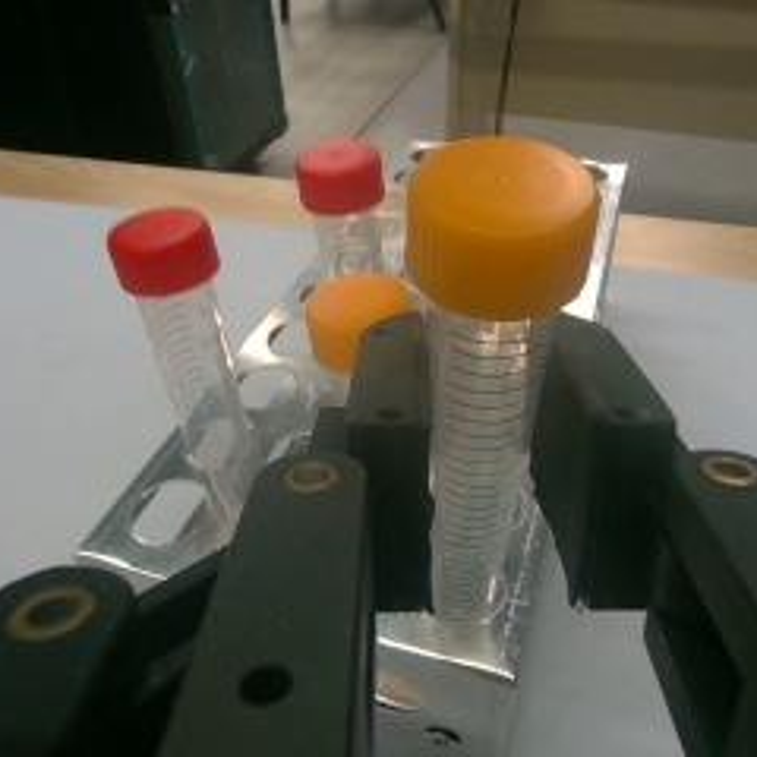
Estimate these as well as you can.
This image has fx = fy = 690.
50 millimeters: is the red cap located at (159, 244) wider than that? No
Depth to the red cap located at (159, 244), please. Use millimeters. Reply in plain English. Somewhere near 135 millimeters.
